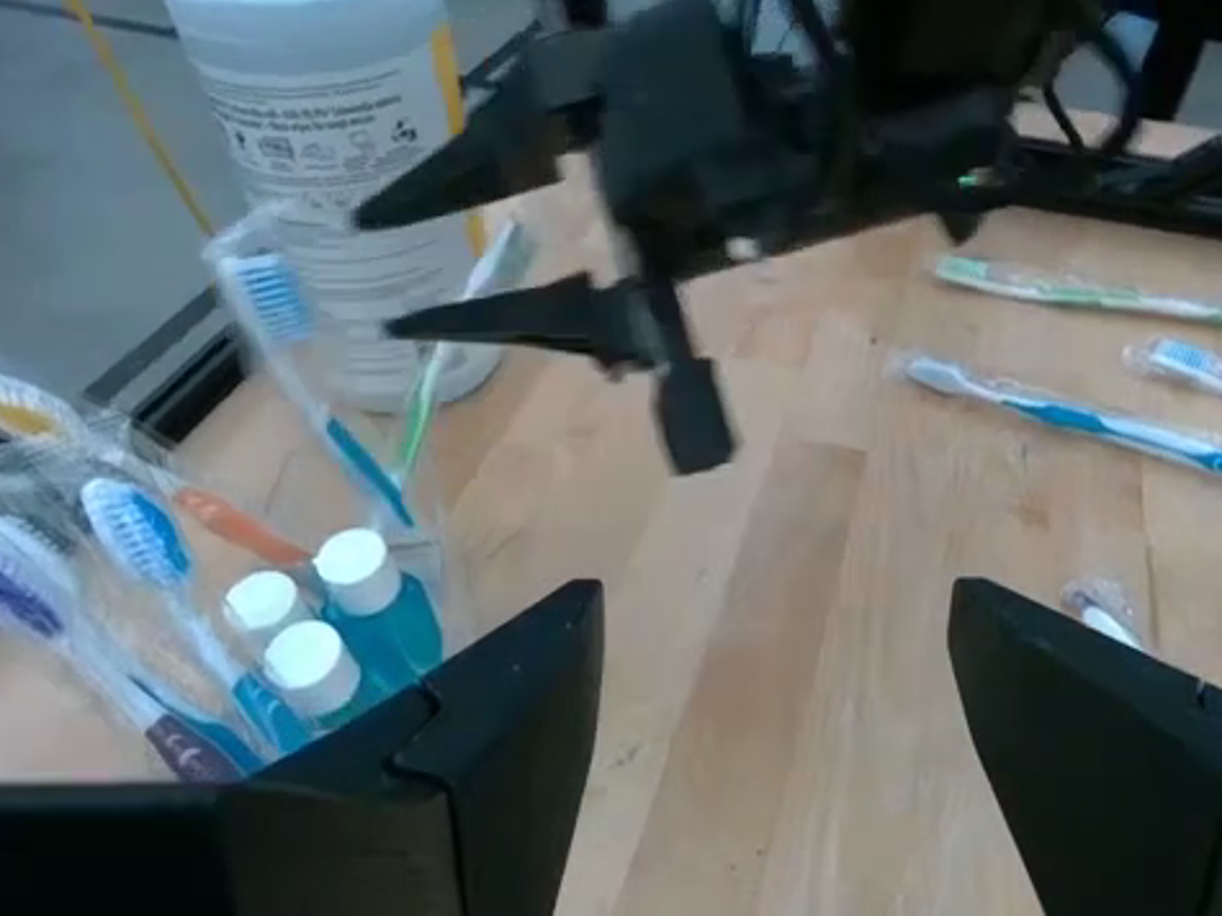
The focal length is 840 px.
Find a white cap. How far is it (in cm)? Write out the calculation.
Position in the image: (315, 672)
Edge pixels: (279, 633), (347, 700)
Size in the image = sqrt((347 - 279)^2 + (700 - 633)^2) = 95 px
Actual size: about 2.8 cm
Depth = focal length * actual size / size in the image = 840 * 2.8 / 95 = 24.8 cm
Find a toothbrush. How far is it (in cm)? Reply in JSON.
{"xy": [942, 376], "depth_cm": 47.3}
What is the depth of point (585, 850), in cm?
30.3
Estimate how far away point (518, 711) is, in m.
0.072
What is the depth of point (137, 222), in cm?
215.0
